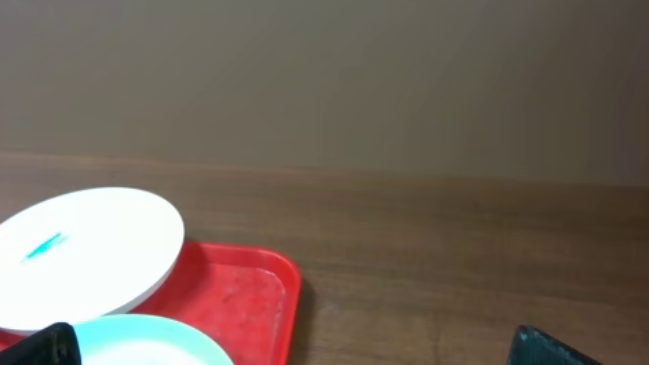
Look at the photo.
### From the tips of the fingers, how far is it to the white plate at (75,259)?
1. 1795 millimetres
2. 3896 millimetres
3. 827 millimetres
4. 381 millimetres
4. 381 millimetres

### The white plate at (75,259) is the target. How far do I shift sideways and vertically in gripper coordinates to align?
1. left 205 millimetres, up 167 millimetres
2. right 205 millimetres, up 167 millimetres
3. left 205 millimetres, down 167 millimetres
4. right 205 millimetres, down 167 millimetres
3. left 205 millimetres, down 167 millimetres

